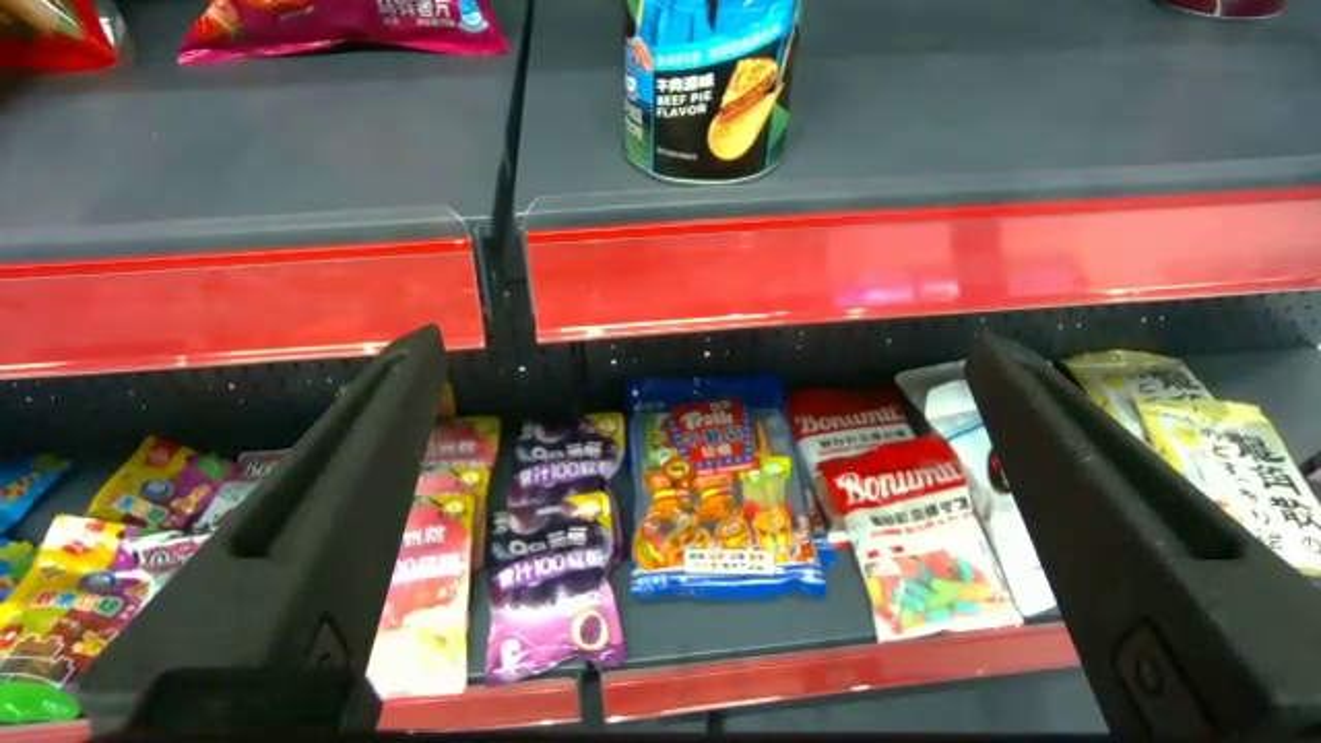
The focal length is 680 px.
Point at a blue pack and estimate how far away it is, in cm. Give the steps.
Position in the image: (723, 537)
Edge pixels: (636, 489), (803, 486)
Size in the image = √((803 − 636)² + (489 − 486)²) = 167 px
Actual size ≈ 15.3 cm
Distance = focal length × actual size / size in the image = 680 × 15.3 / 167 = 62.3 cm
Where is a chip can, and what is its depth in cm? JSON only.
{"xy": [709, 48], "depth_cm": 22.0}
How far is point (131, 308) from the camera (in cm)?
23.7
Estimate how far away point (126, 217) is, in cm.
24.3
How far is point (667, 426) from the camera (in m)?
0.649
